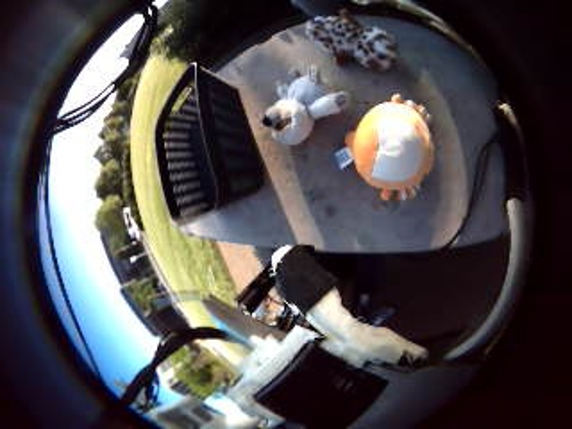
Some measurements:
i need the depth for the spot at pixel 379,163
Approximately 14 cm.
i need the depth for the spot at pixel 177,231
Approximately 222 cm.
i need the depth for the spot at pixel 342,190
Approximately 25 cm.
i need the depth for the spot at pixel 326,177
Approximately 25 cm.
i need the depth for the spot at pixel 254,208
Approximately 36 cm.
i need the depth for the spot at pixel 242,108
Approximately 28 cm.
